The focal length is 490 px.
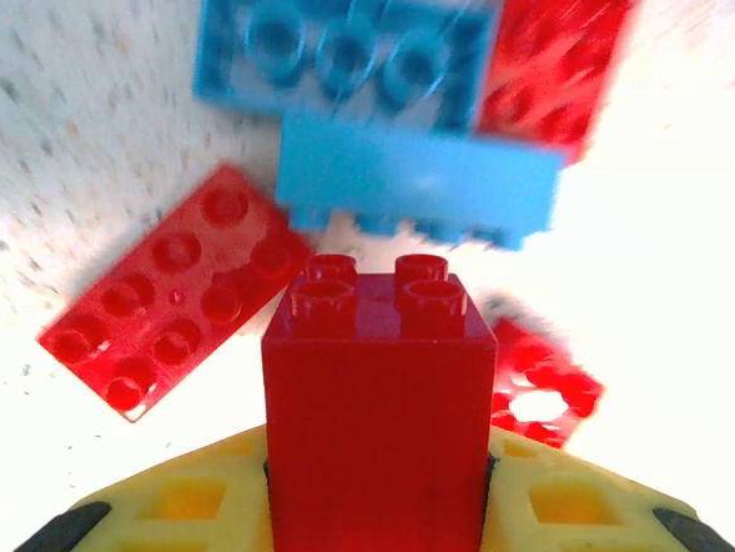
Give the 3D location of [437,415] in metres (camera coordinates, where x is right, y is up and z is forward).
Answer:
(0.009, -0.019, 0.065)

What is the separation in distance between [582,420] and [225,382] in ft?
0.333

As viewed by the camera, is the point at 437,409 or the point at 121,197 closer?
the point at 437,409

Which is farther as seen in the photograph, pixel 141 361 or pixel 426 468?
pixel 141 361

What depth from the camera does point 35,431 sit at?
0.138 metres

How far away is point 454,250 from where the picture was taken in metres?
0.141

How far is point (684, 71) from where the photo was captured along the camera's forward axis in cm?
13.9

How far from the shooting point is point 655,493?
63 millimetres

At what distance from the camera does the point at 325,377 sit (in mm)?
63

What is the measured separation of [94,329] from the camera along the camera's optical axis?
0.115m

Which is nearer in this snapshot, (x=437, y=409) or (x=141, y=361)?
(x=437, y=409)

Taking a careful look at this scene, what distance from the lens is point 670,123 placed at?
0.463 feet

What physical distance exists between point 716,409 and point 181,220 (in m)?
0.178

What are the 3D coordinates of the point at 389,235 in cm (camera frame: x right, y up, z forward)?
(0.5, 0.9, 11.3)

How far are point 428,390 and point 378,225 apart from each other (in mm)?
55

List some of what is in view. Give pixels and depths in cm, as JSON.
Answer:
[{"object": "red brick", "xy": [378, 427], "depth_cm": 6.6}]

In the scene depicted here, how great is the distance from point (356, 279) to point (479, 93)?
5.9cm

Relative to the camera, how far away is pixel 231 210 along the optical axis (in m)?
0.115
